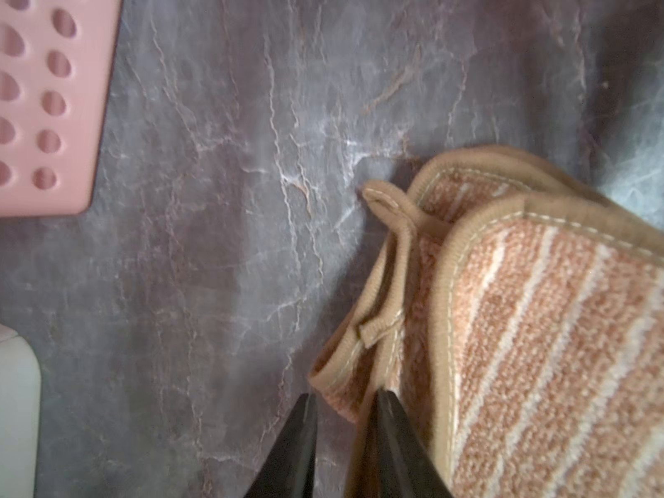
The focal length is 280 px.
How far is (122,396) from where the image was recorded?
0.158 meters

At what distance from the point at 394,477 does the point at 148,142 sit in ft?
0.531

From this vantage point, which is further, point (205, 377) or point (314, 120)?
point (205, 377)

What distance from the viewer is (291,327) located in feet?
0.437

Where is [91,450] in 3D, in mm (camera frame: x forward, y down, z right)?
(166, 107, -135)

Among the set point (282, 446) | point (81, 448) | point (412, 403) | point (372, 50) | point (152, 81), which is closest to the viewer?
point (282, 446)

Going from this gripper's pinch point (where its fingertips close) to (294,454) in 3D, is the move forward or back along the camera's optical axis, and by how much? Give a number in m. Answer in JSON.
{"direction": "back", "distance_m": 0.028}

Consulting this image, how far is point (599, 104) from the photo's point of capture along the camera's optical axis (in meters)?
0.099

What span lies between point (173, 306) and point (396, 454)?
0.126 metres

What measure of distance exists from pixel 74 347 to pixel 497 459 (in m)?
0.209

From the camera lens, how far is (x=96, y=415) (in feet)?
0.535

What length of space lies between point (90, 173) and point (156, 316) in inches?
2.85

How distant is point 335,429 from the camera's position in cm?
13.3

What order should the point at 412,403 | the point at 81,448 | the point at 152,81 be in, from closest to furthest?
the point at 412,403
the point at 152,81
the point at 81,448

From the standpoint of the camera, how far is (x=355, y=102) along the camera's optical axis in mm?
118

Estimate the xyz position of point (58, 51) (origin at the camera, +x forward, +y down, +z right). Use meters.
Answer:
(0.118, -0.075, -0.109)

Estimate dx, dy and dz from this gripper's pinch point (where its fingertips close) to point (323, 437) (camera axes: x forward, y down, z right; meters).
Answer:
(0.039, 0.035, -0.009)

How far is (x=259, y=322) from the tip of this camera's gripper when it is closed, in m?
0.060

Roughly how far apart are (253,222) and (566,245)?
0.400 ft

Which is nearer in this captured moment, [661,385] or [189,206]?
[661,385]

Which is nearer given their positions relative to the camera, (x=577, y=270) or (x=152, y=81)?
(x=577, y=270)

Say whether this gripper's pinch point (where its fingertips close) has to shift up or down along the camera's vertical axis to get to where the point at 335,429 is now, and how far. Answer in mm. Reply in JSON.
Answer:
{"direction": "down", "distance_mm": 30}

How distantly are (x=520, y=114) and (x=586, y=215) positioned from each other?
0.045 meters

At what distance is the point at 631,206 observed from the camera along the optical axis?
99 mm

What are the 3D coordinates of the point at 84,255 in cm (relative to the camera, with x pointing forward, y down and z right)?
(15.5, 0.3, -13.0)

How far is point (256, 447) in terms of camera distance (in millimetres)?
143

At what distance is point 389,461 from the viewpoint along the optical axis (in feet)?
0.226
